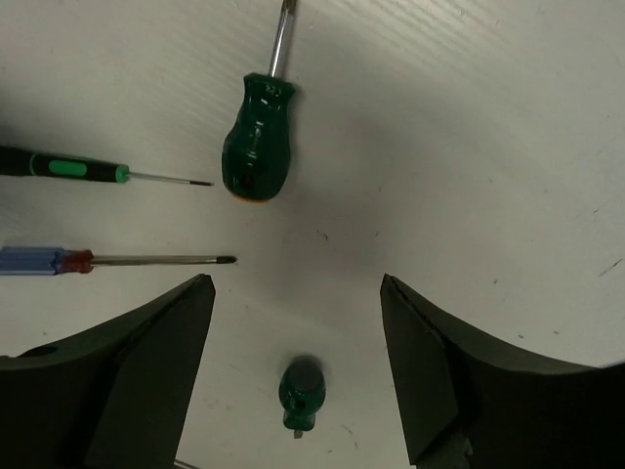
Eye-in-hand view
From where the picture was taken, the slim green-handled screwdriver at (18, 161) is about 0.210 m away.
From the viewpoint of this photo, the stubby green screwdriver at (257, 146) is 0.175 m away.
